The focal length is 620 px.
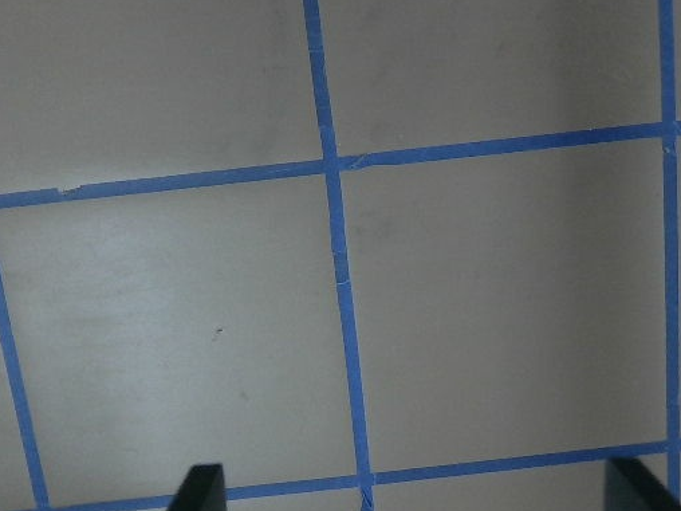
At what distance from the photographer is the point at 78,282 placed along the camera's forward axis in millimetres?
453

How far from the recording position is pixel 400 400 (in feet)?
1.530

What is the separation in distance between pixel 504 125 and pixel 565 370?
18.7 centimetres

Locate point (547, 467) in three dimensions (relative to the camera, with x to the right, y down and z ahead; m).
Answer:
(0.159, 0.163, 0.474)

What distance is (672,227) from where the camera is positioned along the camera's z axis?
44.0 centimetres

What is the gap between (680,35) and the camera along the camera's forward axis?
1.365 feet

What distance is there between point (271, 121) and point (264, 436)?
233mm

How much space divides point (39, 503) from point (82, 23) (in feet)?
1.163

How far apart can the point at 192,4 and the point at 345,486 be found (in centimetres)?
36.4

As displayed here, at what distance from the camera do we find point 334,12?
0.417 m

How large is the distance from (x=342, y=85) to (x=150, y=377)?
253 millimetres

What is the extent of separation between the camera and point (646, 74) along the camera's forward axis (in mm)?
421

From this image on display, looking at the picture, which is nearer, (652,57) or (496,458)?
(652,57)

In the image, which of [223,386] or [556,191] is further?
[223,386]

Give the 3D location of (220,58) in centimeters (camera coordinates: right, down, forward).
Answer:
(-8.1, -13.3, 42.4)

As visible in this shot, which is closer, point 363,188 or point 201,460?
point 363,188

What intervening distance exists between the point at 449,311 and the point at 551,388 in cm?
9.8

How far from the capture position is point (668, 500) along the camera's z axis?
0.394ft

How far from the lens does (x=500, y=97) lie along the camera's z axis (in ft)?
1.396

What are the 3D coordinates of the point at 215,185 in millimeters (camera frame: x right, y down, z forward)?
(-87, -49, 439)

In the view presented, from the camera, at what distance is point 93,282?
453mm
